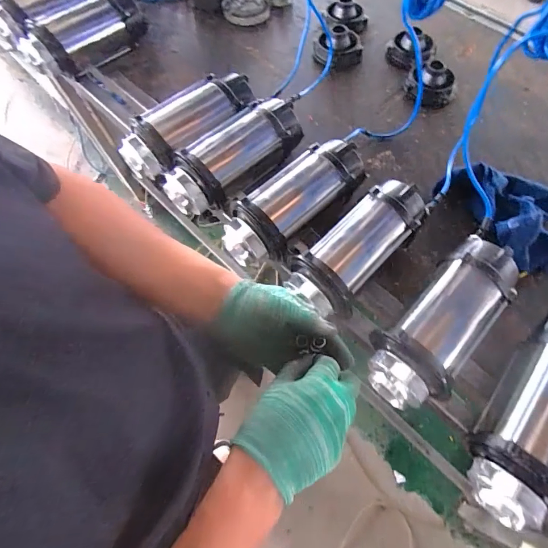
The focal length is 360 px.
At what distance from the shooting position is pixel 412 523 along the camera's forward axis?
1224 millimetres

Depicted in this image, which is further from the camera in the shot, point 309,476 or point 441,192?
point 441,192

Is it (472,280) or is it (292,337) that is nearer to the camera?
(292,337)

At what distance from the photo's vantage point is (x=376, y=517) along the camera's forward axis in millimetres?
1280

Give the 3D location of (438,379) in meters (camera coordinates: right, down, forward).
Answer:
(0.234, 0.146, 0.490)

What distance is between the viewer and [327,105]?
0.904 meters

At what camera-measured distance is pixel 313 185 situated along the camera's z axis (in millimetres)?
661

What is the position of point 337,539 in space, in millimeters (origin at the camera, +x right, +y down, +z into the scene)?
(218, 851, 1215)

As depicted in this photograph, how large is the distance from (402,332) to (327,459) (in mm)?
242

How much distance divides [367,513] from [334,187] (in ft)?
3.983

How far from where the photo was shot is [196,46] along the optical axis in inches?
42.24

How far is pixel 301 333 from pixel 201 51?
3.349 ft

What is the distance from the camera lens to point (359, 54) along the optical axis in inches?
36.87

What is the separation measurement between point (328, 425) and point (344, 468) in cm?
117.1

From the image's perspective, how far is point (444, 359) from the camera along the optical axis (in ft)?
1.636

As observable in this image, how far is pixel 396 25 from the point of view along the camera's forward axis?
1069mm

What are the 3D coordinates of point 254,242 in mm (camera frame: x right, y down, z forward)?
(-30, -59, 642)

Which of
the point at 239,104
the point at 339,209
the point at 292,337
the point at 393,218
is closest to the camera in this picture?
the point at 292,337

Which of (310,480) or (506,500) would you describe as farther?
(506,500)

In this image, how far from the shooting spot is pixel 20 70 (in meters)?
2.198

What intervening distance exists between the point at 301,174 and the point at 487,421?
1.663ft

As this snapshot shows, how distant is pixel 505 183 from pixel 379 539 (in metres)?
1.216

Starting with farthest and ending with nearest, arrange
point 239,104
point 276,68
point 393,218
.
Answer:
1. point 276,68
2. point 239,104
3. point 393,218
